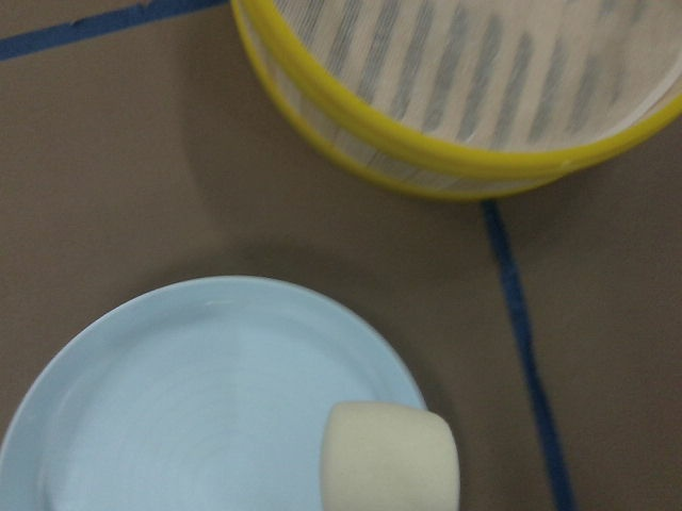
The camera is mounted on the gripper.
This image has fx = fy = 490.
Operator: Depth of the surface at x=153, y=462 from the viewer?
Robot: 23.6 centimetres
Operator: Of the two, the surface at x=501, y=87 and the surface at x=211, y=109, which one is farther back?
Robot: the surface at x=211, y=109
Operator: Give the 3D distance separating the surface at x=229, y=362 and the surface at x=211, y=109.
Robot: 13.4 centimetres
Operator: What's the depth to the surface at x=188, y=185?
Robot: 26.3 centimetres
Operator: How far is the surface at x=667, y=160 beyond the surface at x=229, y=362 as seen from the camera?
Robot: 4.1 centimetres
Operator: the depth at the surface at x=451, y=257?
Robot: 26.7 centimetres
